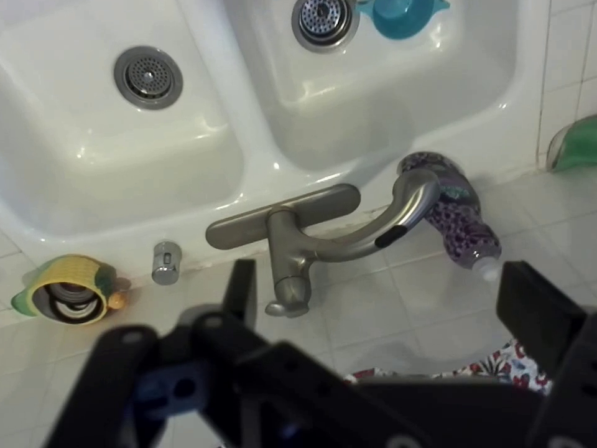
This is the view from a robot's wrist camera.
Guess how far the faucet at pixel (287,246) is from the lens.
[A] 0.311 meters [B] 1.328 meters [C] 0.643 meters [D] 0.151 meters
C
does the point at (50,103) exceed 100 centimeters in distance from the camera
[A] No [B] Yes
A
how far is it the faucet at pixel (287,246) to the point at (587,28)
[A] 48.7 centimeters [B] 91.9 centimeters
A
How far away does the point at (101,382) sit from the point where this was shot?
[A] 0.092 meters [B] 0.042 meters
A
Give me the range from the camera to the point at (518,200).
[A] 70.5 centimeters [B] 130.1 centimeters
A
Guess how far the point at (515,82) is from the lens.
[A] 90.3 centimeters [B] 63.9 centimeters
B
